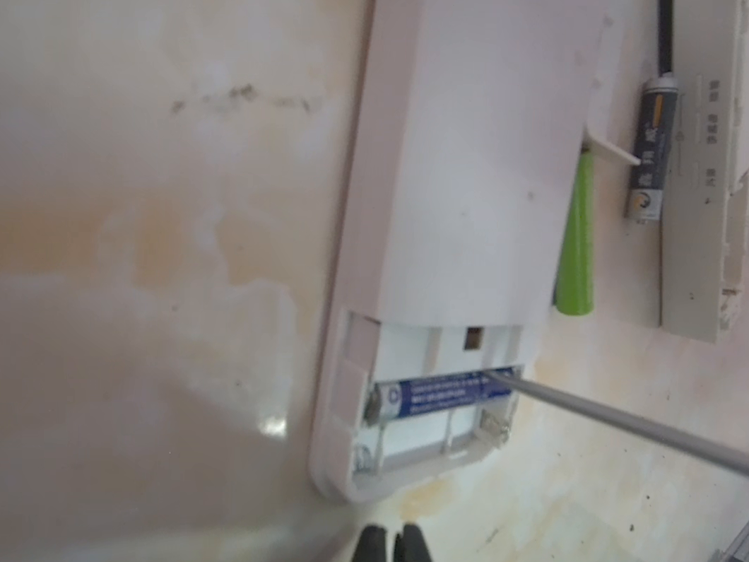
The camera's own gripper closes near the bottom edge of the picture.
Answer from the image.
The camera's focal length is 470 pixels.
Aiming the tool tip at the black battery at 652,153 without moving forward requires 9 centimeters right and 5 centimeters up.
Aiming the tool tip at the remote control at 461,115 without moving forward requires 1 centimeter right and 8 centimeters up.
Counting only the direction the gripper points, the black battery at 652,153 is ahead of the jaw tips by 9 centimeters.
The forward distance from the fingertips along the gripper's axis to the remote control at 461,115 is 2 centimeters.
